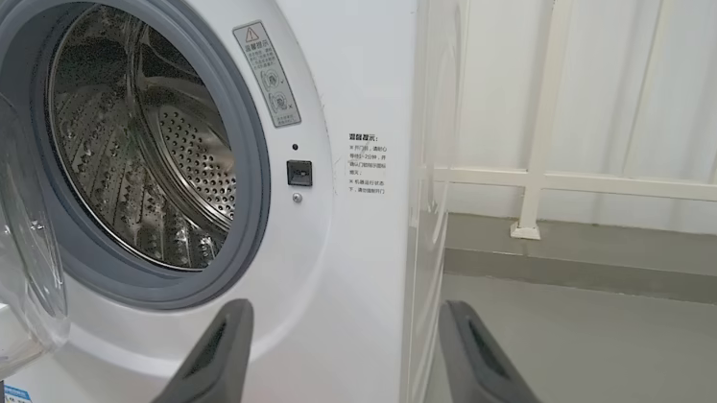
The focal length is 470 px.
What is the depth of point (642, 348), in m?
0.88
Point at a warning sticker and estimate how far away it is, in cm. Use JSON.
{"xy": [252, 37], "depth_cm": 37.2}
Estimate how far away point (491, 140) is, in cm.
117.8
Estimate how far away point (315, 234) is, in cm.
42.5
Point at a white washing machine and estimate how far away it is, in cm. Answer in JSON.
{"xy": [210, 33], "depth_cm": 38.5}
